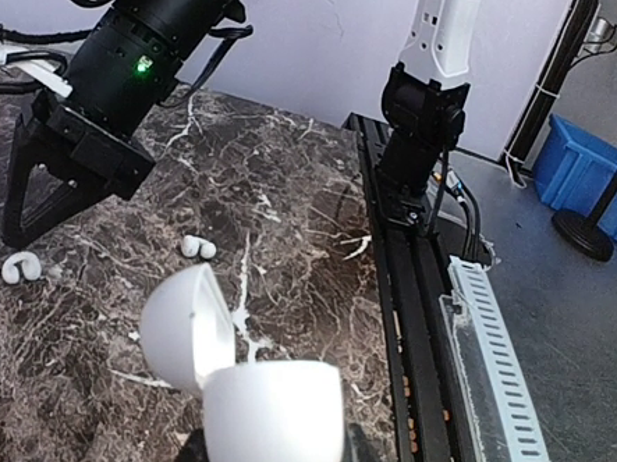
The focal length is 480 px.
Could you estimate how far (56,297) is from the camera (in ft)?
0.92

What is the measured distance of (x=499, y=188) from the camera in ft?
2.25

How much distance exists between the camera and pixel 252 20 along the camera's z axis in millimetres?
669

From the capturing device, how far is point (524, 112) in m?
0.73

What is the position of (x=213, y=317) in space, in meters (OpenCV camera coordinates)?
(-0.018, 0.017, 0.089)

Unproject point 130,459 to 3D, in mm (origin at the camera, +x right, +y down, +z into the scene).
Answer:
(-89, 121, 217)

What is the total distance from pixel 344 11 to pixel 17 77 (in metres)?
0.55

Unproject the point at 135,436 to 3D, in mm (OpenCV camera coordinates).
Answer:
(-90, 112, 230)

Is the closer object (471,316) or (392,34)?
(471,316)

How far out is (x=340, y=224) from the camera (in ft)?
1.53

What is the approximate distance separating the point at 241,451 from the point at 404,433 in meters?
0.25

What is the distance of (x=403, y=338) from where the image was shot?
1.208 feet

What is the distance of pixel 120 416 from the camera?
0.23m

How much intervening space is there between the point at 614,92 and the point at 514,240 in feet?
1.76

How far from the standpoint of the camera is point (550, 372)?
14.85 inches

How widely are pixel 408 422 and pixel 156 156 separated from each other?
33.9cm

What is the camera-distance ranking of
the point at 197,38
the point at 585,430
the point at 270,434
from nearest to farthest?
1. the point at 270,434
2. the point at 197,38
3. the point at 585,430

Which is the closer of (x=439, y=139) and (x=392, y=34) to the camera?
(x=439, y=139)

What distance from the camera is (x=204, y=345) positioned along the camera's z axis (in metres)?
0.08

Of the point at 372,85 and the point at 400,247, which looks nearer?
the point at 400,247

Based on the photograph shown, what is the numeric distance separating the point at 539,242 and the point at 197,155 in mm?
442

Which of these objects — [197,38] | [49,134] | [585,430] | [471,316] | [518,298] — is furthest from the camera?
[518,298]

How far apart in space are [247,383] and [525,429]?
326 mm
